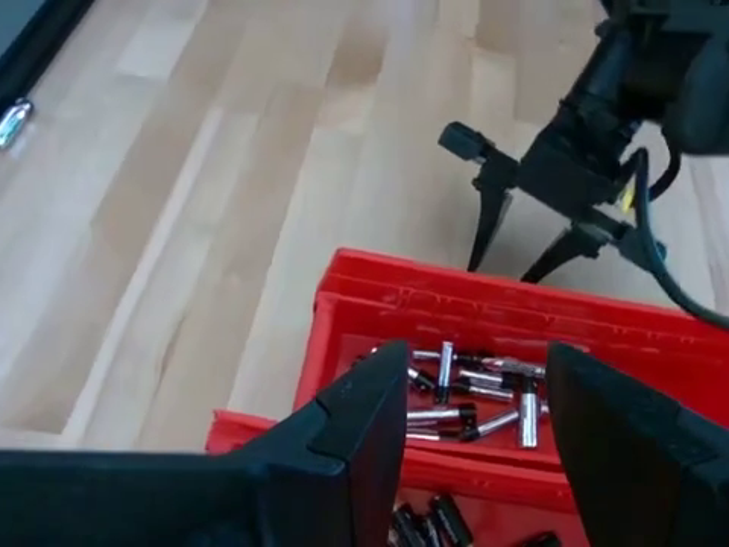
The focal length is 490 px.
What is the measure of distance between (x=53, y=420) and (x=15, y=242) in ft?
0.466

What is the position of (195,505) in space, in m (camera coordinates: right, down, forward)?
(-0.012, 0.017, 0.037)

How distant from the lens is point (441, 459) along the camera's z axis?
0.762ft

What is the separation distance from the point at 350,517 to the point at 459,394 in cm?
30.0

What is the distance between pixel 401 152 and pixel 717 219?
1.019ft

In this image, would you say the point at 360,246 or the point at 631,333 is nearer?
the point at 631,333

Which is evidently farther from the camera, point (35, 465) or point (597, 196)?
point (597, 196)

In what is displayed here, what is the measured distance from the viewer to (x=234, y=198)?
1.374ft

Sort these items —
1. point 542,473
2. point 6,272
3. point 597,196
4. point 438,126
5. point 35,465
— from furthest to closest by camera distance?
1. point 438,126
2. point 6,272
3. point 597,196
4. point 542,473
5. point 35,465

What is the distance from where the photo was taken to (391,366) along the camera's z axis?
0.091 meters

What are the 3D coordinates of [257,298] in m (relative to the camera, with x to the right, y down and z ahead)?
(-0.078, 0.019, 0.378)

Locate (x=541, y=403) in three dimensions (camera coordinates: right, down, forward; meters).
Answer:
(0.128, 0.094, 0.342)

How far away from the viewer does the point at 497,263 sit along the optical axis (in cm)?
40.3

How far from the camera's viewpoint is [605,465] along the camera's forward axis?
7.0cm

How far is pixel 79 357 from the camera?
352 millimetres

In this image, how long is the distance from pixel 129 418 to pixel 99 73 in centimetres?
32.1

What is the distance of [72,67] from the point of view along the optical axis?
47.4 centimetres

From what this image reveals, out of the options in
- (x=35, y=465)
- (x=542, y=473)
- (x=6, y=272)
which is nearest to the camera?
(x=35, y=465)

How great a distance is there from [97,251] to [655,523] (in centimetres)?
40.9

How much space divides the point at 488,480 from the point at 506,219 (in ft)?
0.792

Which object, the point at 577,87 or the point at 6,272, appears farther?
the point at 6,272

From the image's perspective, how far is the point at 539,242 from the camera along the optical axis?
1.364ft

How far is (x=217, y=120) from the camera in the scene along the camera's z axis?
1.497 ft
